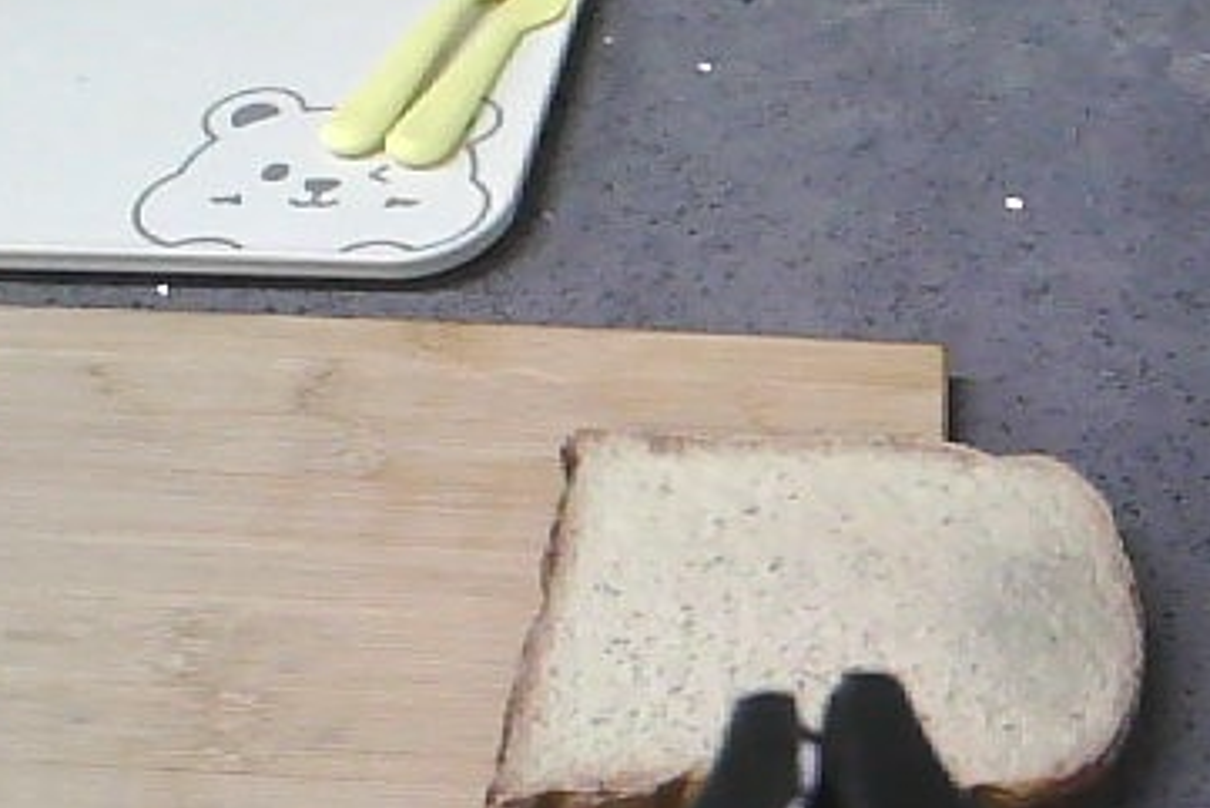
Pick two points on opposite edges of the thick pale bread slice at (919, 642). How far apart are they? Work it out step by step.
Real size ≈ 13.7 cm
Edges: (527, 642), (1141, 642)
Apparent size = 1141 - 527 = 614 px
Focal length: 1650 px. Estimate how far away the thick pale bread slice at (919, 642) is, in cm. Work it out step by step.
Depth = focal length · real size / apparent size = 1650 · 13.7 / 614 = 36.8 cm
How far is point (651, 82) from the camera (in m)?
0.60
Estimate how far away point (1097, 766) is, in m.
0.34
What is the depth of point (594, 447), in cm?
41.4
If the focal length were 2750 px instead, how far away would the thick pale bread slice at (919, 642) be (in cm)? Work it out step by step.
Depth = focal length · real size / apparent size = 2750 · 13.7 / 614 = 61.4 cm
